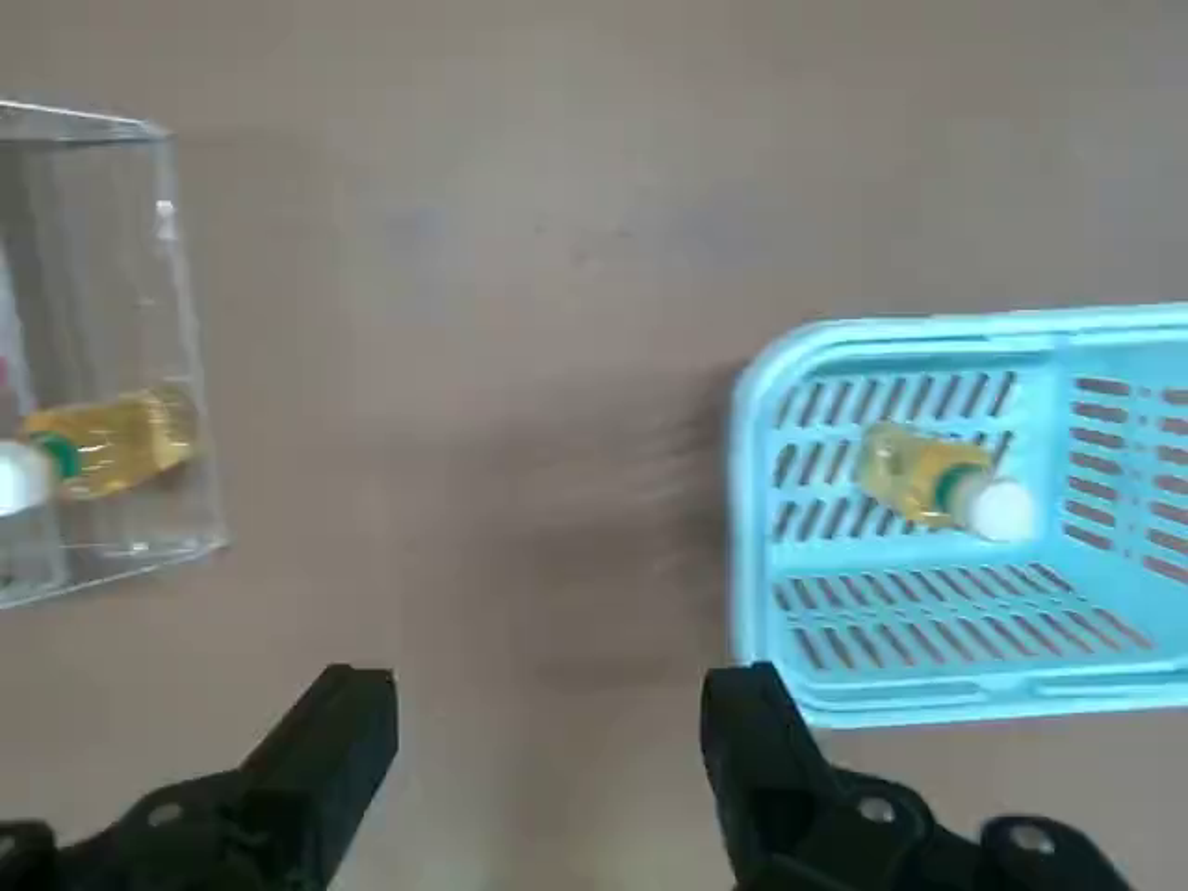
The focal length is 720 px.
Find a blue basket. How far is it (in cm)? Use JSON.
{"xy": [888, 620], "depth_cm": 49.7}
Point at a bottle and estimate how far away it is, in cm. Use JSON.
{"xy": [934, 481], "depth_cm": 46.0}
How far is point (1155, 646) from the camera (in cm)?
45.0
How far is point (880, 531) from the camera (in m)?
0.583
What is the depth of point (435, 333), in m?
0.541
